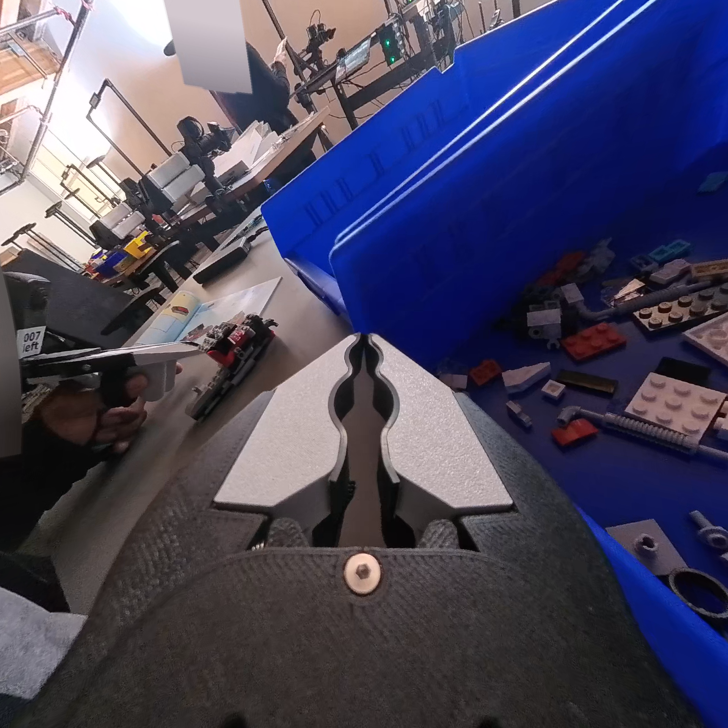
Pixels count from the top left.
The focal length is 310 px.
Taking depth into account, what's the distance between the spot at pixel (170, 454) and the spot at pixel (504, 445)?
12.8 inches
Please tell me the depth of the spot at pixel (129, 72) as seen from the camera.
155.3 inches
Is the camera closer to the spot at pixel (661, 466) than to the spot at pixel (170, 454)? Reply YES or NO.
YES
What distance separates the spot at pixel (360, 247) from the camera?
6.0 inches
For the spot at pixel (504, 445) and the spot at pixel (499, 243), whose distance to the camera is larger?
The spot at pixel (499, 243)
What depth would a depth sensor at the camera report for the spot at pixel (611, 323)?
6.6 inches
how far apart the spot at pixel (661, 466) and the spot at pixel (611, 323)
3.2 inches
